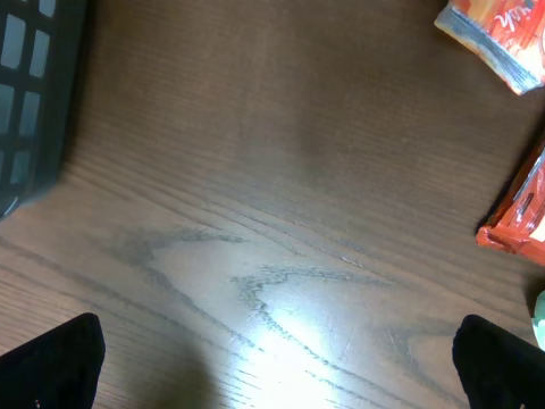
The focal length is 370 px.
### If you measured straight from point (x=200, y=80) to point (x=309, y=337) with a ruler, what would you get? I need it in centimeters.
20.2 cm

### Point (x=200, y=80) vs point (x=513, y=59): how much deeper into the scene is the first? I need it in centimeters.
5.3 cm

### quick q: point (x=477, y=265) under 14 cm from the cam?
no

### i need the depth for point (x=477, y=102)
I need it in centimeters.
24.1 cm

### Depth of point (x=309, y=337) from the viewer? I need it in centimeters.
27.0 cm

### In this photo, does point (x=141, y=165) lie less than 20 cm from the point the shot was taken from?
no

### Range to point (x=270, y=362)? I need it in centimeters.
27.6 cm

### Distance of point (x=513, y=59) relative to point (x=270, y=362)? I need it in centimeters.
25.5 cm

